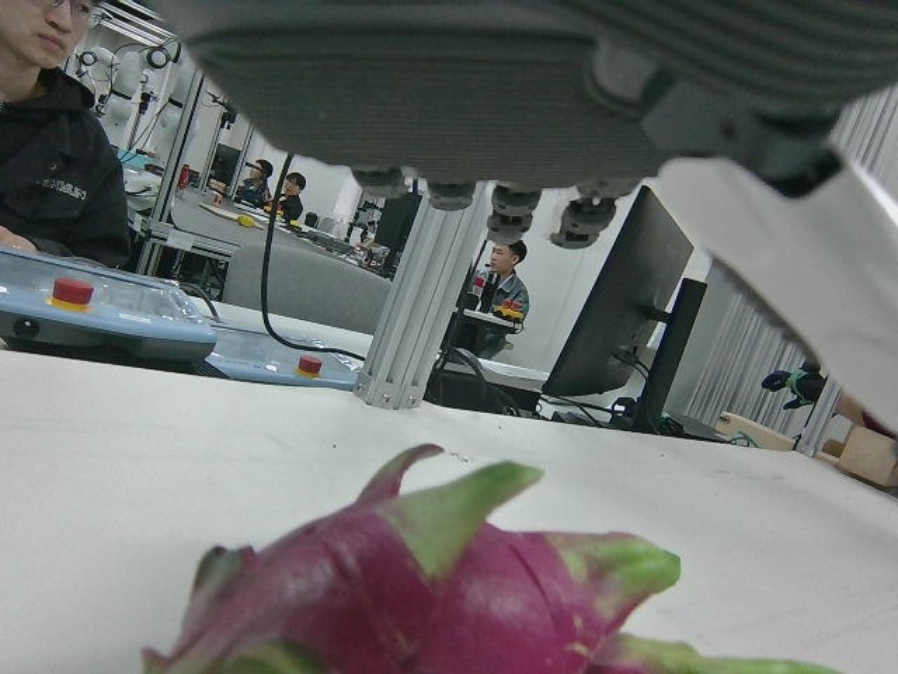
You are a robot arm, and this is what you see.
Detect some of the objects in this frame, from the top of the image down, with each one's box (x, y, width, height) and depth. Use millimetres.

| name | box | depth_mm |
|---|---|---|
| black computer monitor | [543, 187, 161, 244] | 1013 |
| gray office chair | [223, 244, 168, 90] | 1421 |
| red emergency stop button | [51, 277, 43, 33] | 520 |
| red emergency stop button | [296, 355, 25, 23] | 821 |
| pink dragon fruit | [143, 445, 692, 229] | 143 |

